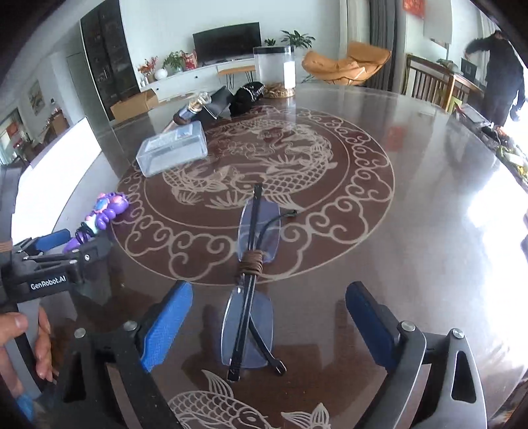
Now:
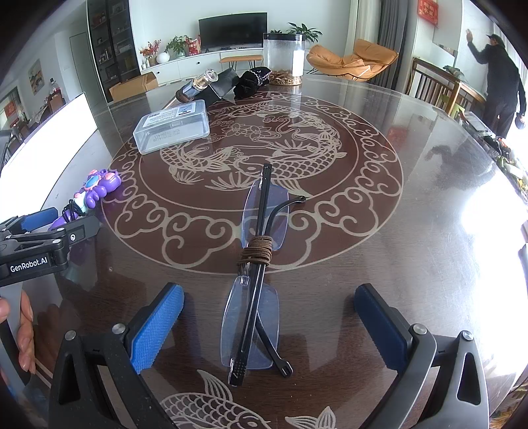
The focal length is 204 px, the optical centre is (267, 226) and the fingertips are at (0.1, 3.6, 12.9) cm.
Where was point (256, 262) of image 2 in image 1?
[248, 273]
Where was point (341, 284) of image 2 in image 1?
[331, 289]
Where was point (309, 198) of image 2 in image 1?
[300, 211]
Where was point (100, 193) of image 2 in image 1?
[110, 215]
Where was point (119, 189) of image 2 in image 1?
[127, 211]
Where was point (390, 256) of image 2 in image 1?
[380, 260]
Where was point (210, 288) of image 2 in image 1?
[212, 297]
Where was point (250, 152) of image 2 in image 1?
[246, 170]
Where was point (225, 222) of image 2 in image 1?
[224, 238]
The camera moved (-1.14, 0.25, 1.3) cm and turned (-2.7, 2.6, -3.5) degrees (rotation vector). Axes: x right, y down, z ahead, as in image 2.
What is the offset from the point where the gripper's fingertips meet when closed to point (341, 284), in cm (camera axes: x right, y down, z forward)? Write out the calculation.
Same point in image 1: (331, 289)
Lens distortion: too large to triangulate
Depth by eye ~ 11.5 cm
Right of the camera ~ 4.5 cm
Down from the camera ~ 3.5 cm
Offset = (right, down, depth) - fingertips = (4.5, 3.5, 11.5) - (0.1, 3.6, 12.9) = (4.4, -0.1, -1.4) cm
Between the fingers? maybe
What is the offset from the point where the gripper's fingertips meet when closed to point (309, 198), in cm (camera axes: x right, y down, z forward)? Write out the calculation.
Same point in image 1: (300, 211)
Lens distortion: small
Corrected for the turn = (300, 211) rotated by (2.7, -2.6, 3.5) degrees = (292, 203)
Shift in x = 292 - 309 = -17 px
Pixels from centre = 292 - 267 = 25 px
Depth = (focal length * move right - pixels from centre * move ahead) / shift = (204 * (-1.14) - 25 * 1.3) / (-17) = (-232.56 - 32.5) / (-17) = -265.06 / (-17) = 15.6 cm
Right of the camera = (x - centre x) * depth / focal length = (309 - 267) * 15.6 / 204 = 3.2 cm
Down from the camera = (y - centre y) * depth / focal length = (198 - 226) * 15.6 / 204 = -2.1 cm
Offset = (right, down, depth) - fingertips = (3.2, -2.1, 15.6) - (0.1, 3.6, 12.9) = (3.1, -5.7, 2.7) cm
Between the fingers? no
